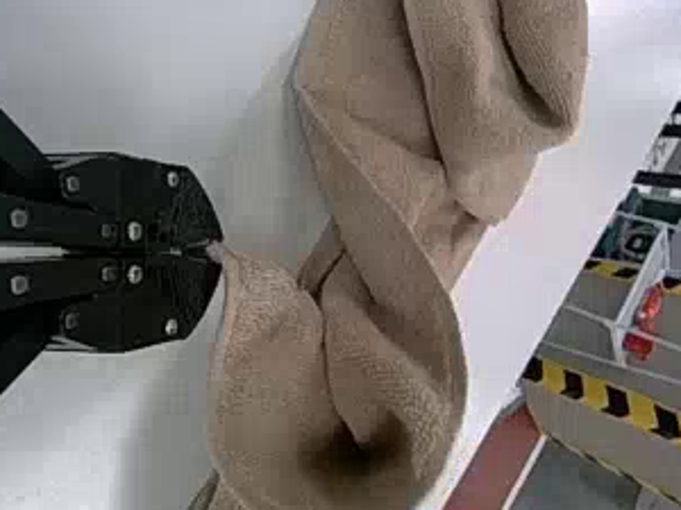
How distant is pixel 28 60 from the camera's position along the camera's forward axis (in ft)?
0.61

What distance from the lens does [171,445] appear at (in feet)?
0.85

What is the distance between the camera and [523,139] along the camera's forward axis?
0.873 ft

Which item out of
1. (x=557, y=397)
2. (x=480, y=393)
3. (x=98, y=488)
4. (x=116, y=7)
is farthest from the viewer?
(x=557, y=397)

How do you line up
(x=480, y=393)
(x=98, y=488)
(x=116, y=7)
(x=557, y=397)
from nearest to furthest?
1. (x=116, y=7)
2. (x=98, y=488)
3. (x=480, y=393)
4. (x=557, y=397)

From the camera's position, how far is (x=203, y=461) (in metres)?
0.27

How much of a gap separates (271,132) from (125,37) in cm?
7.7

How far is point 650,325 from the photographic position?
1.88 meters

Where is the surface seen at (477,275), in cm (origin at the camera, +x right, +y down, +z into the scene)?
(11.8, 1.7, 41.2)

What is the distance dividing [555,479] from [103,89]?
12.253 feet

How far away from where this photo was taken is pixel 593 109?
1.612ft

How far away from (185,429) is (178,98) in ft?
0.54

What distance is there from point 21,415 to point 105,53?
15.0cm

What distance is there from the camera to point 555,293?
0.52 m

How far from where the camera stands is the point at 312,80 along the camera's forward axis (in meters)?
0.26

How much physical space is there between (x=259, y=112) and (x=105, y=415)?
6.28 inches

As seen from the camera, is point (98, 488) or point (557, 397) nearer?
point (98, 488)

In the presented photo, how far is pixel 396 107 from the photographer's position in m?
0.28

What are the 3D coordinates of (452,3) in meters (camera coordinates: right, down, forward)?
(0.057, -0.128, 0.243)

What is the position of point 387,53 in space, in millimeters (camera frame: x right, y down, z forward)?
(26, -111, 268)

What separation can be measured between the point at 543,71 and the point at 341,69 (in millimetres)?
109

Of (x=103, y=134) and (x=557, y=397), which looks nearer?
(x=103, y=134)

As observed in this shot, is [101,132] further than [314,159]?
No
